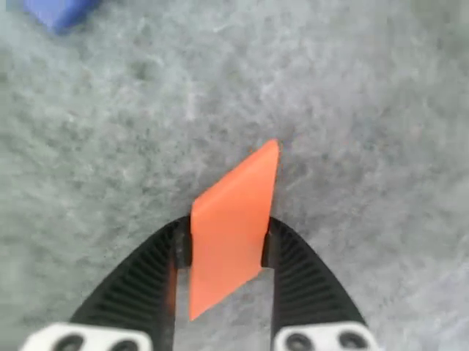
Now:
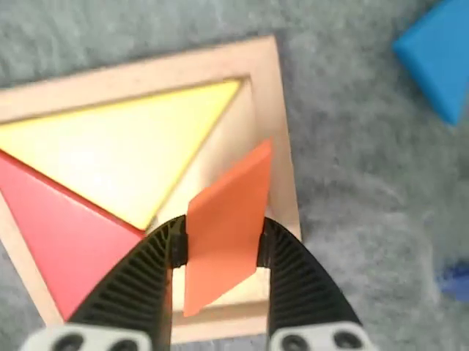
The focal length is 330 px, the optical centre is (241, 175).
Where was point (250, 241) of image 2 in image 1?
moved
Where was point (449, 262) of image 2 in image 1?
out of view
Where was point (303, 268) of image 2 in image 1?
on the gripper
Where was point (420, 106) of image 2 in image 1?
out of view
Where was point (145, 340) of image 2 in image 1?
on the gripper
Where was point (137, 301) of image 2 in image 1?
on the gripper
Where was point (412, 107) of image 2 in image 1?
out of view
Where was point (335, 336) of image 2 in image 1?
on the gripper
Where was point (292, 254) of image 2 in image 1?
on the gripper
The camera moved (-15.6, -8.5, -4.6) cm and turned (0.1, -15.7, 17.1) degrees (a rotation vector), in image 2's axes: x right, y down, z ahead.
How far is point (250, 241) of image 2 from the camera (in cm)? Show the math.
Match in image 1: it moved, so can't triangulate
Depth ≈ 11.8 cm
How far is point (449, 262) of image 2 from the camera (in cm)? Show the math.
Match in image 1: out of view, so can't triangulate
Depth ≈ 14.6 cm
